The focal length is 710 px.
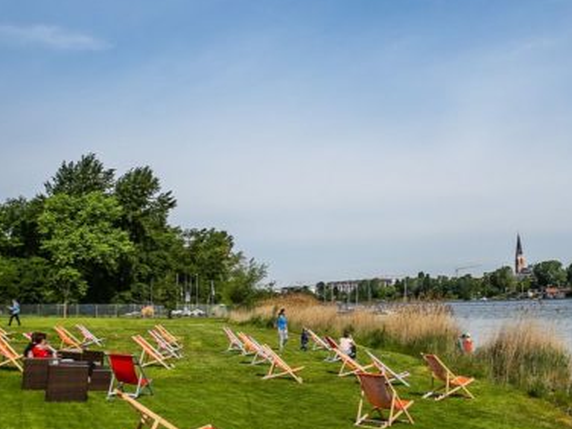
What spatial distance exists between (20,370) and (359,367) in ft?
24.1

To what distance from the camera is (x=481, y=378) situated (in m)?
17.2

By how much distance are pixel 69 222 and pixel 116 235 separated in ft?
13.2

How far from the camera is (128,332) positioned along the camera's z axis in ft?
103

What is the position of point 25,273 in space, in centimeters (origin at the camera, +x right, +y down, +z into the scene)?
(-2334, 542, 6957)

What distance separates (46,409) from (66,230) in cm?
5586

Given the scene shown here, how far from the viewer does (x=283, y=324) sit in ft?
76.7

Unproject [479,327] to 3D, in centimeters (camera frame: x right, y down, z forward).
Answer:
(875, 505, 3070)

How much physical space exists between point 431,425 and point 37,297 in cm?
6068

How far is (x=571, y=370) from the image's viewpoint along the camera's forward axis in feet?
54.1

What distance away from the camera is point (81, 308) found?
189ft

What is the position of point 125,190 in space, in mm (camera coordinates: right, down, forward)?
(-16480, -2486, 79273)

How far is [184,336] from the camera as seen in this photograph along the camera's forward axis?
96.6ft

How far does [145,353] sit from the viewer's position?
20.5 meters

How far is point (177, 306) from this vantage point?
247 feet

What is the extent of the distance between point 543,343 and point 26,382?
1175 cm

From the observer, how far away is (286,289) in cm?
6660
